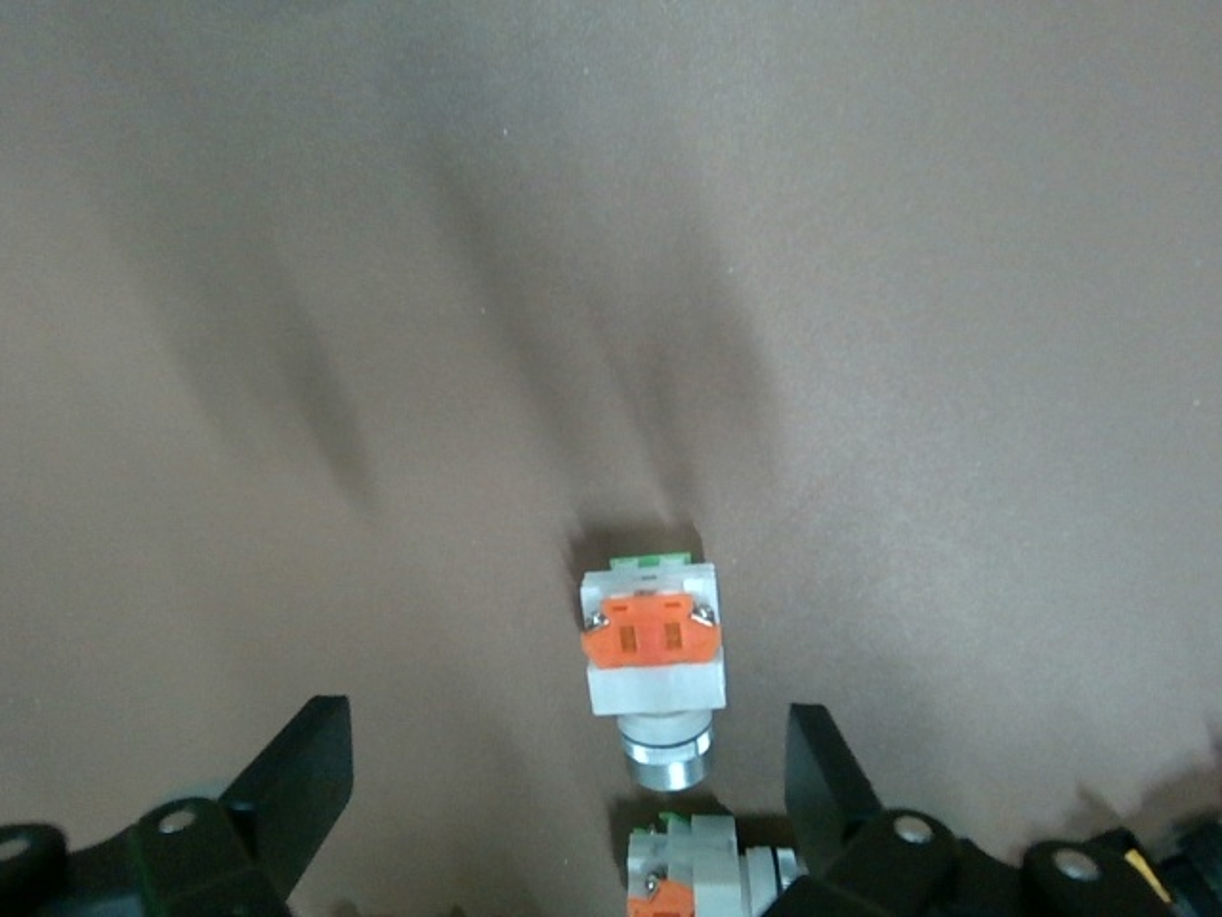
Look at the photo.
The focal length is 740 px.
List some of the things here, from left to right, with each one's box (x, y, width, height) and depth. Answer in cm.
white and orange push button switch: [580, 554, 146, 237], 19.3 cm
white and orange push button switch: [626, 814, 178, 103], 22.1 cm

